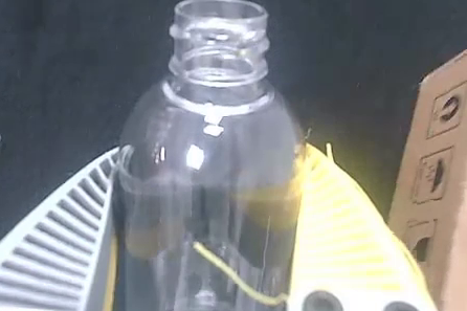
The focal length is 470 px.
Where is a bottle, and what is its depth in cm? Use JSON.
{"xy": [209, 173], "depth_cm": 9.8}
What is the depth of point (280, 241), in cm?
10.3
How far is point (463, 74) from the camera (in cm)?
20.5
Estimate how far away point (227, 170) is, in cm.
9.8
